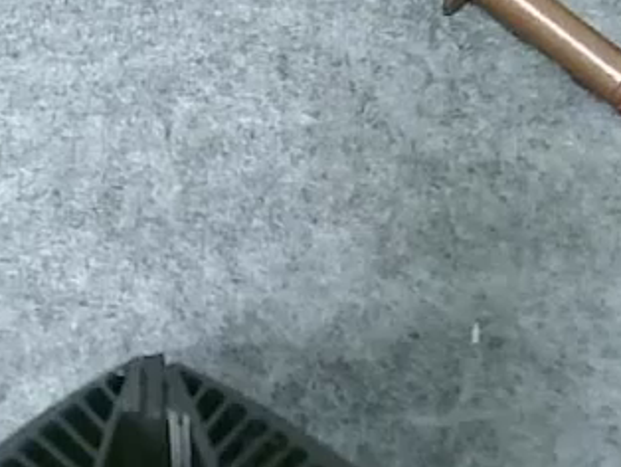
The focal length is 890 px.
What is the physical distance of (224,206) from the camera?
175mm

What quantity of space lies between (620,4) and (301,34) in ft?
0.229

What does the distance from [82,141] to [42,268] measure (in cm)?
2.8

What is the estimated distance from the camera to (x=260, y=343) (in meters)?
0.165

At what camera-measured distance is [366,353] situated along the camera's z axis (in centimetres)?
16.6

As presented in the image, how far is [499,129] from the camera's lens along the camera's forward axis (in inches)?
7.36

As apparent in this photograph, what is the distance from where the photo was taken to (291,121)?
18.3 cm

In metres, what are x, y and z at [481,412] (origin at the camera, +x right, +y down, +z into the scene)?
(0.030, 0.032, 0.163)

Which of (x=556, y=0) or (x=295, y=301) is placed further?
(x=556, y=0)

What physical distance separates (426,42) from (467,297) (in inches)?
2.27

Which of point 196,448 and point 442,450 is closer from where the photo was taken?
point 196,448

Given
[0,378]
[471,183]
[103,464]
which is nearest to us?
[103,464]

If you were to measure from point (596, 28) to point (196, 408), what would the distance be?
13.0 cm

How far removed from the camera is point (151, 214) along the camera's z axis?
0.173m

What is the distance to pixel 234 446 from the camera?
11.1 cm

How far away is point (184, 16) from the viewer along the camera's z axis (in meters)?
0.192

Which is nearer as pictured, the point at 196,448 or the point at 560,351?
the point at 196,448

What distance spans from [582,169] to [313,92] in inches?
2.20

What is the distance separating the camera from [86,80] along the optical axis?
0.602 feet

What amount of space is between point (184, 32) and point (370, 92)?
0.042 metres

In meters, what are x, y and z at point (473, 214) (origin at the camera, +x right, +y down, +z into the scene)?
(0.032, -0.004, 0.179)

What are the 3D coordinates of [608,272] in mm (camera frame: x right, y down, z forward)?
(56, 7, 176)

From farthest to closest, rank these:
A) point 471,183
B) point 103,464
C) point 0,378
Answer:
point 471,183 → point 0,378 → point 103,464
